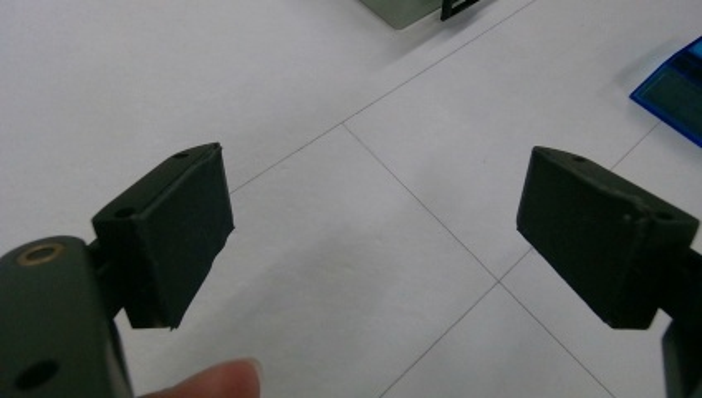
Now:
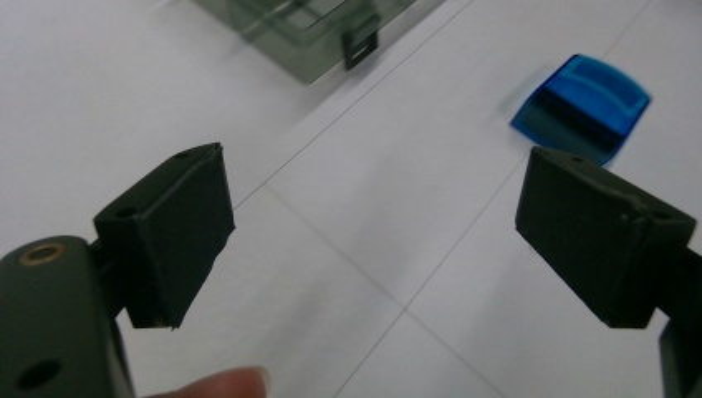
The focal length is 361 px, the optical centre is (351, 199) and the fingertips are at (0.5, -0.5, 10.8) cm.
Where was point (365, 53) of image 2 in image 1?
[465, 4]
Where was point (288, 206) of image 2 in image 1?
[367, 150]
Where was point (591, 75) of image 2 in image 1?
out of view
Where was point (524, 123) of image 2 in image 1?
[647, 97]
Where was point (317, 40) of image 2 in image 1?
out of view
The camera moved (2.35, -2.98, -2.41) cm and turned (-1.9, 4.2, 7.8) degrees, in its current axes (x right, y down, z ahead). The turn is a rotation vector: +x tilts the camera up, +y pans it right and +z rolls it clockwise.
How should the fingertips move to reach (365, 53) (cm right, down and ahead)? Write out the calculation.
Match in image 1: (465, 4)
Lens distortion: small
Corrected for the turn = (465, 4) rotated by (1.9, -4.2, -7.8) degrees = (410, -20)
Disparity in y = -20 − 53 = -73 px
Pixels from centre = -20 − 199 = -219 px
Depth = (focal length × move down − pixels from centre × move ahead) / disparity = (361 × (-2.98) − (-219) × (-2.41)) / (-73) = (-1075.78 − 527.79) / (-73) = -1603.57 / (-73) = 22.0 cm
Right of the camera = (x − centre x) × depth / focal length = (365 − 351) × 22.0 / 361 = 0.9 cm
Down from the camera = (y − centre y) × depth / focal length = (53 − 199) × 22.0 / 361 = -8.9 cm
From the fingertips = (right, down, depth) − fingertips = (0.9, -8.9, 22.0) − (0.5, -0.5, 10.8) = (0.4, -8.4, 11.2) cm
Between the fingers? no
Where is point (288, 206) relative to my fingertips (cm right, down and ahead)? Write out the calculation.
Match in image 1: (367, 150)
Lens distortion: small
Corrected for the turn = (367, 150) rotated by (1.9, -4.2, -7.8) degrees = (333, 138)
Disparity in y = 138 − 206 = -68 px
Pixels from centre = 138 − 199 = -61 px
Depth = (focal length × move down − pixels from centre × move ahead) / disparity = (361 × (-2.98) − (-61) × (-2.41)) / (-68) = (-1075.78 − 147.01) / (-68) = -1222.79 / (-68) = 18.0 cm
Right of the camera = (x − centre x) × depth / focal length = (288 − 351) × 18.0 / 361 = -3.1 cm
Down from the camera = (y − centre y) × depth / focal length = (206 − 199) × 18.0 / 361 = 0.3 cm
From the fingertips = (right, down, depth) − fingertips = (-3.1, 0.3, 18.0) − (0.5, -0.5, 10.8) = (-3.6, 0.8, 7.2) cm
Between the fingers? no
